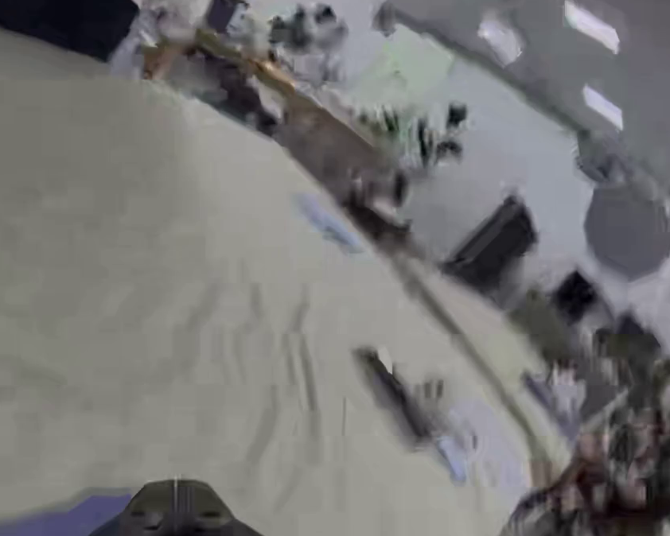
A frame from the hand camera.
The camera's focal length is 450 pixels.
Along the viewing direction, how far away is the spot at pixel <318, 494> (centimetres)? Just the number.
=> 37.4
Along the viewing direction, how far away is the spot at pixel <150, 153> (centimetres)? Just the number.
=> 66.7
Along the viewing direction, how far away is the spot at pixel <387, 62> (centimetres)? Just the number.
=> 563.6
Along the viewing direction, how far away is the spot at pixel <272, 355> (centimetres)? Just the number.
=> 47.5
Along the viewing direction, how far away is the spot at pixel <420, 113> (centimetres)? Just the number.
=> 510.4
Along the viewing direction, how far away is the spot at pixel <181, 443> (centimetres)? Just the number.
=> 30.5
